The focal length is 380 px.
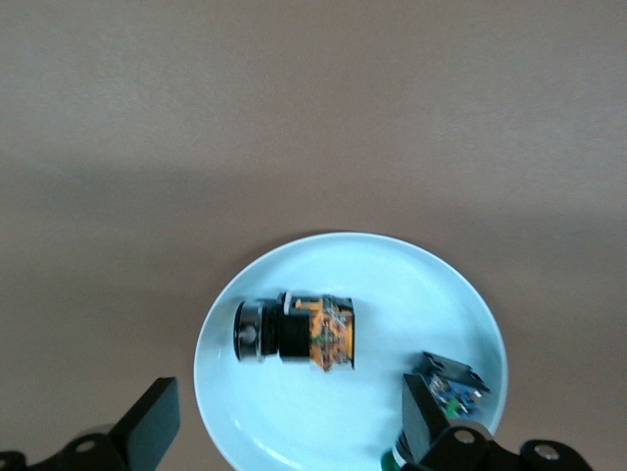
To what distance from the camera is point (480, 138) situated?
212 mm

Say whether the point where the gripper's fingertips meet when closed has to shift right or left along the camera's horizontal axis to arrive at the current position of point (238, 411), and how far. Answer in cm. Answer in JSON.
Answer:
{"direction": "left", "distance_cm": 4.1}

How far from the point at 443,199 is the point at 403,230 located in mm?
29

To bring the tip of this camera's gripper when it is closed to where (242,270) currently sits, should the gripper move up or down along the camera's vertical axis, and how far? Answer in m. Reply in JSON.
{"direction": "up", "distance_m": 0.044}

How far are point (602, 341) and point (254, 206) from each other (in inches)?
9.01

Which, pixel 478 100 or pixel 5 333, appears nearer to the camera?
pixel 478 100

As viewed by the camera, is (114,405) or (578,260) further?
(114,405)

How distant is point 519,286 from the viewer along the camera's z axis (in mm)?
227

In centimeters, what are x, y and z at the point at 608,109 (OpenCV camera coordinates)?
(16.0, -7.1, 20.6)

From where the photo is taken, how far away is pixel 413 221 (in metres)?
0.223

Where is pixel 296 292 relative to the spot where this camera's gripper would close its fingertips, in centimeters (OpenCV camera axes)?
(-0.2, -3.0, 6.6)

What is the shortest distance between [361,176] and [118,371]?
204 millimetres

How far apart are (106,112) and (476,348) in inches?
10.22

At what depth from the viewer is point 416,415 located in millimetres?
126

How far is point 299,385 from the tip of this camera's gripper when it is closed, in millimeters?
84

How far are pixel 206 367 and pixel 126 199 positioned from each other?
0.113m

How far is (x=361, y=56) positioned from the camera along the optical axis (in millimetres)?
207

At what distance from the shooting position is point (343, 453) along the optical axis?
0.819 ft

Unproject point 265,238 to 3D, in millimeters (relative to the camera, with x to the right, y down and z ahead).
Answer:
(-31, -1, 229)

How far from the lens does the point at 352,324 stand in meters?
0.206

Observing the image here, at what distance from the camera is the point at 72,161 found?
0.740 feet

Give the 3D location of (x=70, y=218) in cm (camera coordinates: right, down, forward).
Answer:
(-15.2, -1.3, 23.2)

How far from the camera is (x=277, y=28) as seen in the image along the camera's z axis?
8.12 inches

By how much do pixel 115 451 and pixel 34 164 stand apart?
0.199m

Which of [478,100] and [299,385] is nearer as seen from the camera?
[478,100]
